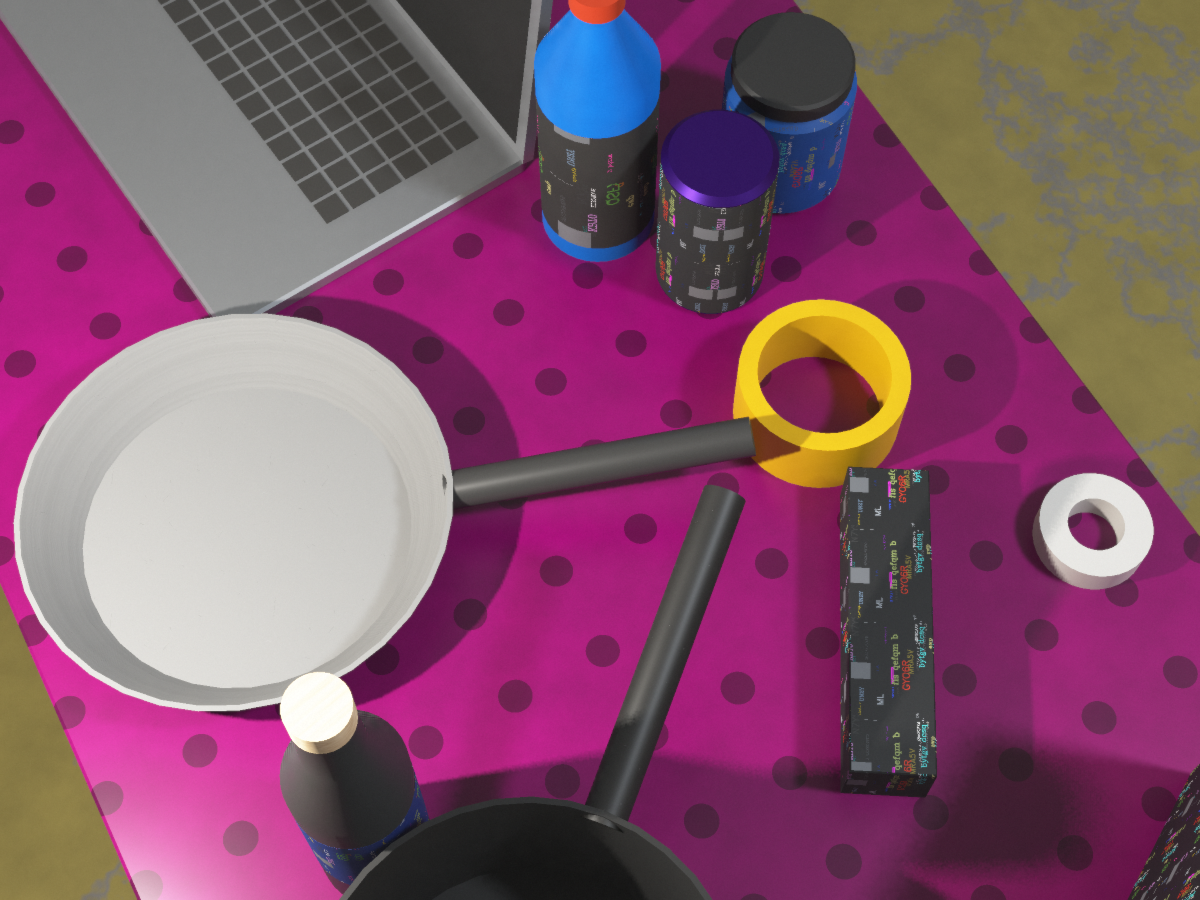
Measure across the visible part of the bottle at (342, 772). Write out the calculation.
Physical size ≈ 5.9 cm
Edge pixels: (287, 804), (402, 739)
Size in pixels = √((402 - 287)² + (804 - 739)²) = 132 px
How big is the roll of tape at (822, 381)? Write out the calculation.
Physical size ≈ 10.8 cm
Edge pixels: (797, 484), (842, 302)
Size in pixels = √((842 - 797)² + (484 - 302)²) = 187 px
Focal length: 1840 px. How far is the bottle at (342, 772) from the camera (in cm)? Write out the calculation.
Distance = focal length · physical size / size in pixels = 1840 · 5.9 / 132 = 82.2 cm
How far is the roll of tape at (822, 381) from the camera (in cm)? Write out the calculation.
Distance = focal length · physical size / size in pixels = 1840 · 10.8 / 187 = 106.3 cm
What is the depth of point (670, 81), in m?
1.190
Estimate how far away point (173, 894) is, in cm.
95.6
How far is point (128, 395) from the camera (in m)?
1.059
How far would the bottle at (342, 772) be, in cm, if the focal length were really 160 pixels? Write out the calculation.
Distance = focal length · physical size / size in pixels = 160 · 5.9 / 132 = 7.2 cm
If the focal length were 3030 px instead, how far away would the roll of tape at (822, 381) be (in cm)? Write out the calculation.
Distance = focal length · physical size / size in pixels = 3030 · 10.8 / 187 = 175.0 cm
